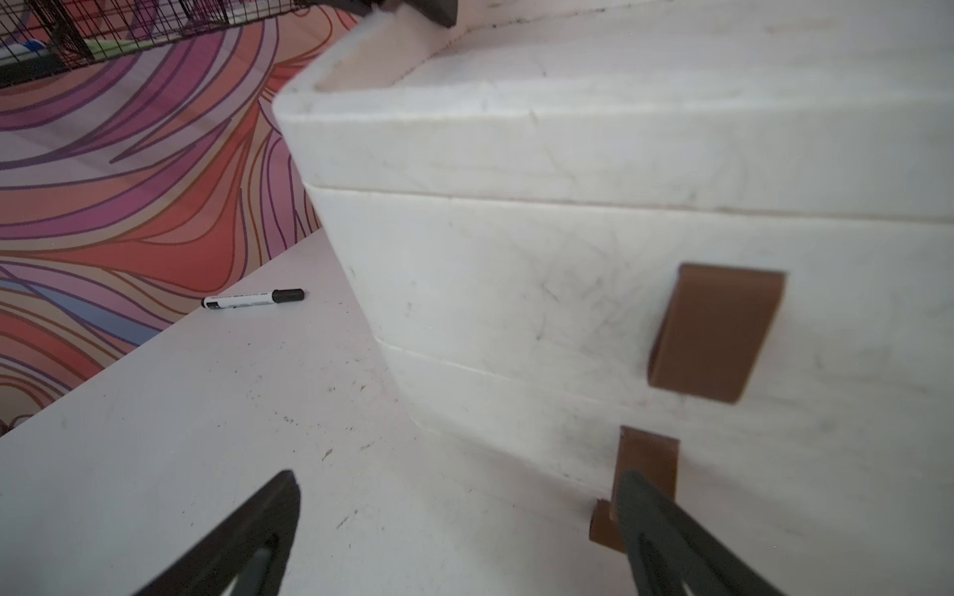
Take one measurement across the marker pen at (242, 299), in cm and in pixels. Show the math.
Real size ≈ 14.4 cm
Edges: (201, 304), (304, 293)
Size in pixels = √((304 - 201)² + (304 - 293)²) = 104 px
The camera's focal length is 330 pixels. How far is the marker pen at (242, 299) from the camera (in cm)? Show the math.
Depth = focal length · real size / size in pixels = 330 · 14.4 / 104 = 45.7 cm
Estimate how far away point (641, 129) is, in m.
0.070
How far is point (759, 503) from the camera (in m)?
0.133
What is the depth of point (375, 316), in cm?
15.5
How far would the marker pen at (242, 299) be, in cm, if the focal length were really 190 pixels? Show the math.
Depth = focal length · real size / size in pixels = 190 · 14.4 / 104 = 26.3 cm
